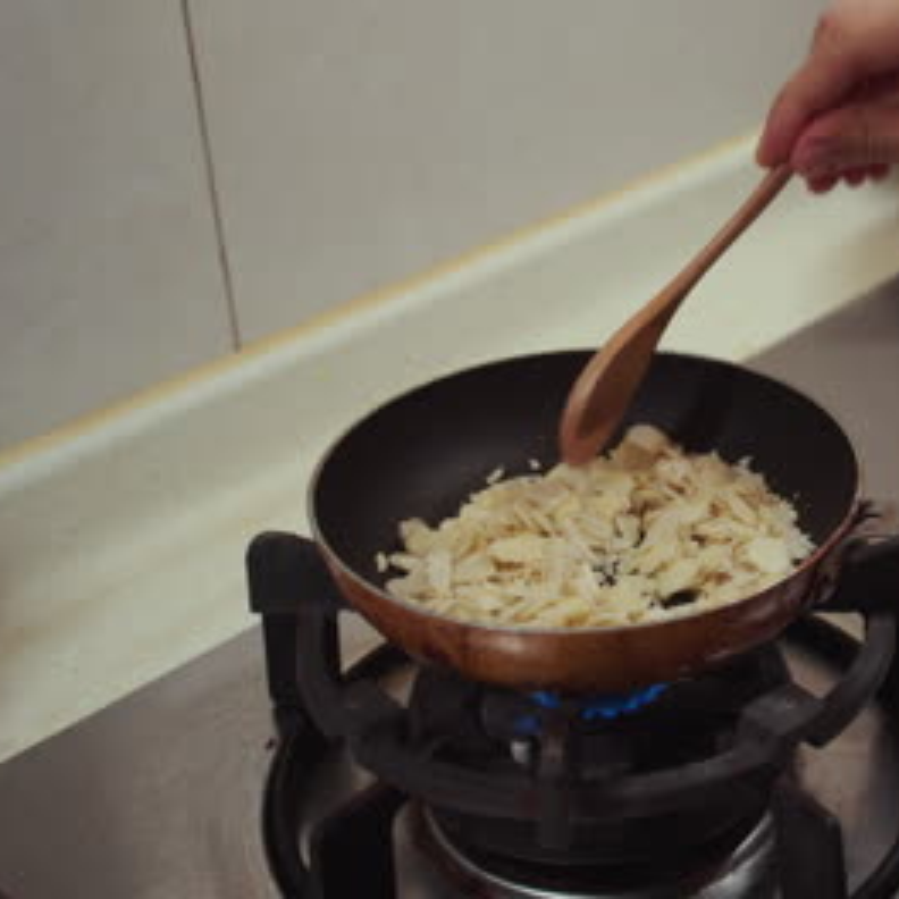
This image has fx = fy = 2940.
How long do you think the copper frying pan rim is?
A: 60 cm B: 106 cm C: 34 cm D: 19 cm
D: 19 cm
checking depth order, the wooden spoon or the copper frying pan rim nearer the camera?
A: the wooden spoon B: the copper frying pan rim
B: the copper frying pan rim
